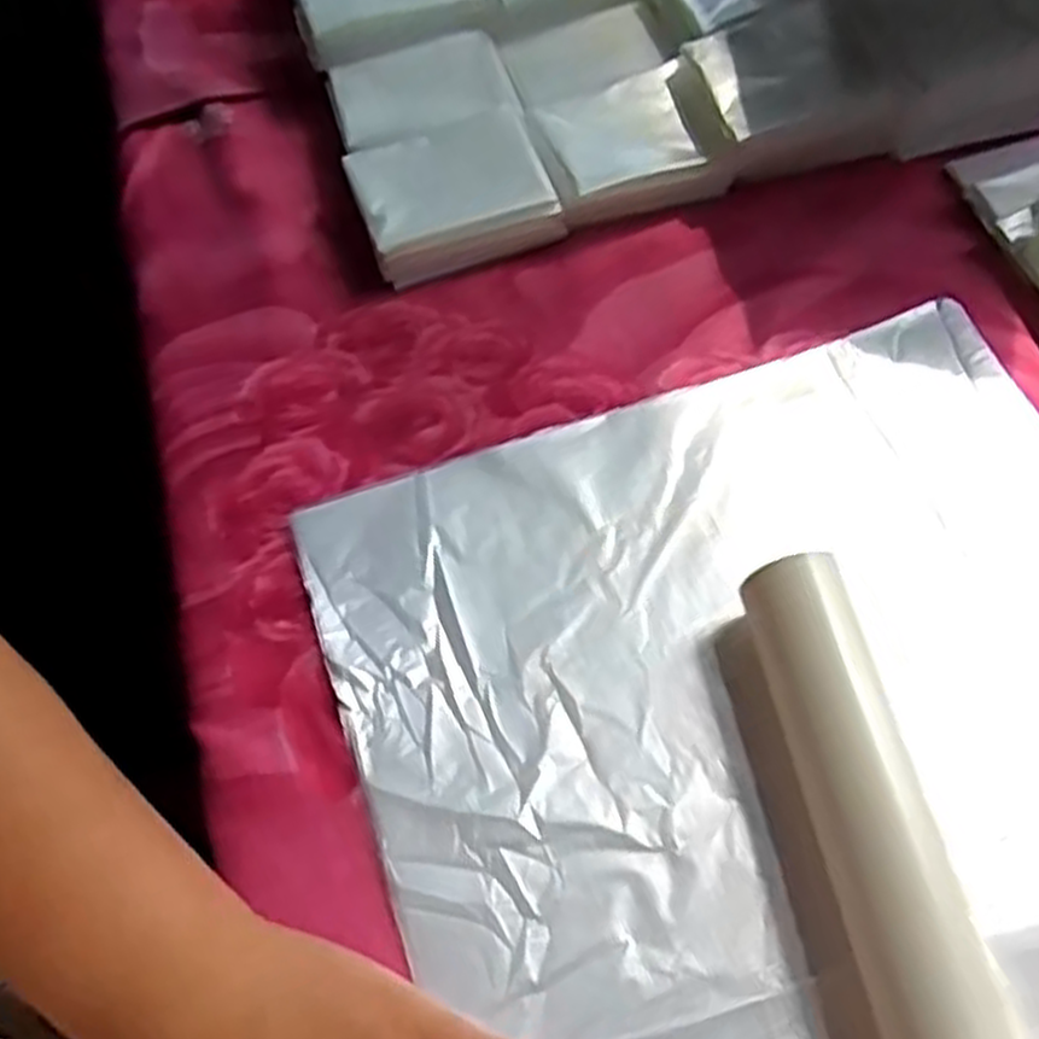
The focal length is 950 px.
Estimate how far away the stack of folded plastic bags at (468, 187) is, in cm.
45.4
